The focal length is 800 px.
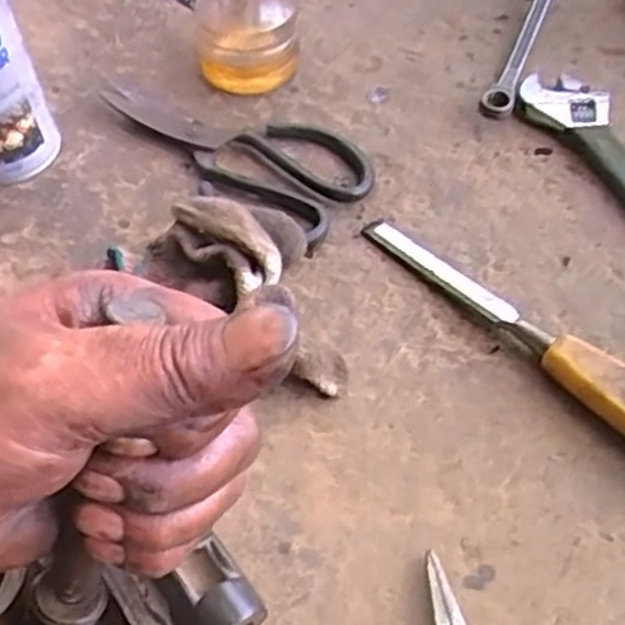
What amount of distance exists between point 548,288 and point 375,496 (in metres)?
0.166

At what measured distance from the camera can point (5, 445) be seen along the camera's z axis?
18.8cm

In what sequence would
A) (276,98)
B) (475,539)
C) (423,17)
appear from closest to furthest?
1. (475,539)
2. (276,98)
3. (423,17)

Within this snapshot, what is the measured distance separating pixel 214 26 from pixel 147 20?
10.4cm

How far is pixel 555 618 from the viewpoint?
35.4cm

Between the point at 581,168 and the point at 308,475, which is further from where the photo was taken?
the point at 581,168

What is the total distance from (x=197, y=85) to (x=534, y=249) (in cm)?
26.7

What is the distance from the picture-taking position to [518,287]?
474mm

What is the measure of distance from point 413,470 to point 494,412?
0.180ft

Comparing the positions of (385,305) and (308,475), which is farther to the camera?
(385,305)

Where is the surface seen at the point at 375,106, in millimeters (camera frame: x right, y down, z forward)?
(43, -143, 575)

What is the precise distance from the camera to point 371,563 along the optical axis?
0.370 metres

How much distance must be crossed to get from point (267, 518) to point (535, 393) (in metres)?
0.157

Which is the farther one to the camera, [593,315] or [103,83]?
[103,83]

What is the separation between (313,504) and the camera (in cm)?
38.8

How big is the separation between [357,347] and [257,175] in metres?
0.146

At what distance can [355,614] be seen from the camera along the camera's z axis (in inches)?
13.99

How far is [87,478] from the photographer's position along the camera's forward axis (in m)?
0.215

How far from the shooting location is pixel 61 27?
2.092ft

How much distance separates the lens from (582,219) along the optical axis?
1.653ft

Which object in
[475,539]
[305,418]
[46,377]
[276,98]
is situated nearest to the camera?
[46,377]

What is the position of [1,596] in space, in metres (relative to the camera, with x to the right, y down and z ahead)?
(-0.112, 0.102, 0.277)

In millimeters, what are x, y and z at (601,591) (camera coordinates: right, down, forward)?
(129, 125, 362)
